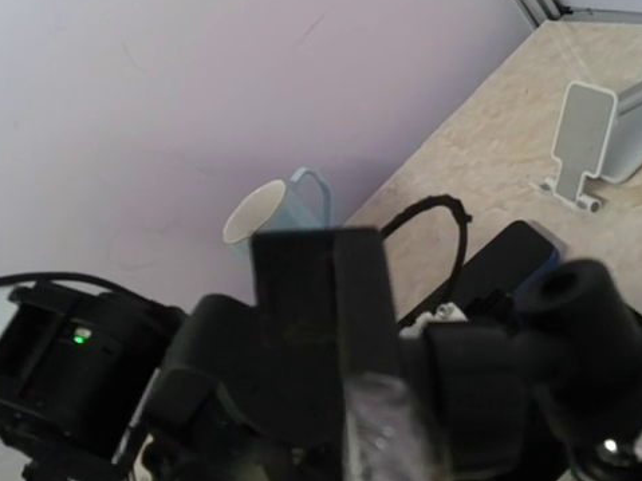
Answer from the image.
The point at (90, 374) and the point at (3, 160): which one is nearer to the camera? Return JSON. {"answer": "point at (90, 374)"}
The point at (169, 24) and the point at (571, 119): which one is nearer to the camera? Return JSON. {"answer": "point at (571, 119)"}
The point at (354, 32) and the point at (186, 394): which one is nearer to the camera? Return JSON. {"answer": "point at (186, 394)"}
